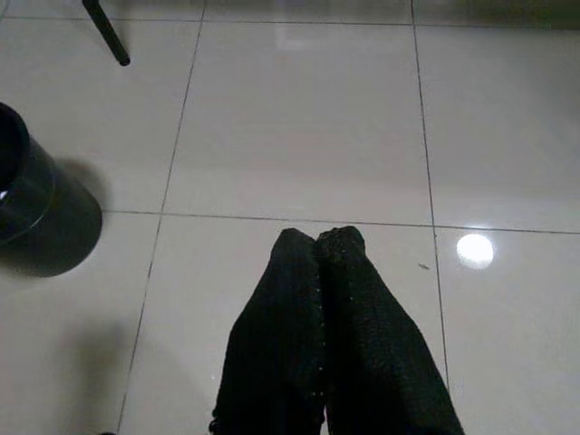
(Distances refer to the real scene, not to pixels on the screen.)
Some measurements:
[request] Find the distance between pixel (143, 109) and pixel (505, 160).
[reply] I get 85.1 centimetres.
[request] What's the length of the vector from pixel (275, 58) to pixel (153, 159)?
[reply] approx 40.4 centimetres
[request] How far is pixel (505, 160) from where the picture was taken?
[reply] Close to 82.4 centimetres.
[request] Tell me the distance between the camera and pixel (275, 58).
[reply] The camera is 94.6 centimetres from pixel (275, 58).
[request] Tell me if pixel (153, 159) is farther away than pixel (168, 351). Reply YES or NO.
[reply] YES
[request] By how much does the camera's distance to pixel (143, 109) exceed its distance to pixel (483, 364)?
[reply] Looks like 23.9 centimetres.
